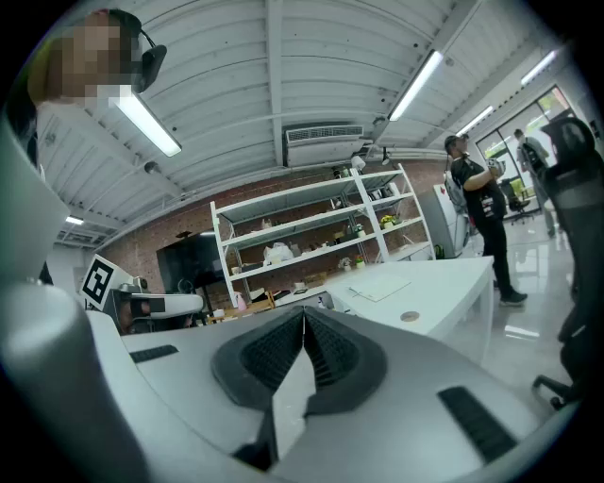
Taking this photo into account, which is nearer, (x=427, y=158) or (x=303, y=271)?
(x=303, y=271)

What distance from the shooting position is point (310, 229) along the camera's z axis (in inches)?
93.46

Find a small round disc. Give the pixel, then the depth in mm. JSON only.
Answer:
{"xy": [408, 317], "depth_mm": 339}

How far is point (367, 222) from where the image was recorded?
2.507m

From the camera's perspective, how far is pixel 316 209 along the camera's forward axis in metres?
2.427

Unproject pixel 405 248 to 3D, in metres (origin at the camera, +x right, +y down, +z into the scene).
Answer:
(1.657, 0.178, 2.060)

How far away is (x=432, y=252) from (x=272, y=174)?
304.8cm

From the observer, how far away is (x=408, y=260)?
7.860 ft

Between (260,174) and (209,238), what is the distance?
1.343 meters

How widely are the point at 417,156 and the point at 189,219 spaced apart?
17.903ft

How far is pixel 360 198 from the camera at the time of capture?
8.369 feet

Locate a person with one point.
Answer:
(476, 217)

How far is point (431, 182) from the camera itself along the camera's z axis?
9.703 feet

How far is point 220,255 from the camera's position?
5.078 ft

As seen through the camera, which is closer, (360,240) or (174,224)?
(360,240)

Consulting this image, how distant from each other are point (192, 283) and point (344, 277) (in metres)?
2.140

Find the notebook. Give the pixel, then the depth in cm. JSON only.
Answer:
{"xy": [379, 291], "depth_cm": 59.7}

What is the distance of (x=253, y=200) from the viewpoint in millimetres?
1697

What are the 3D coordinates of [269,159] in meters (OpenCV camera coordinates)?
(-0.671, -1.490, 2.486)

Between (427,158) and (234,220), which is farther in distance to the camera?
(427,158)
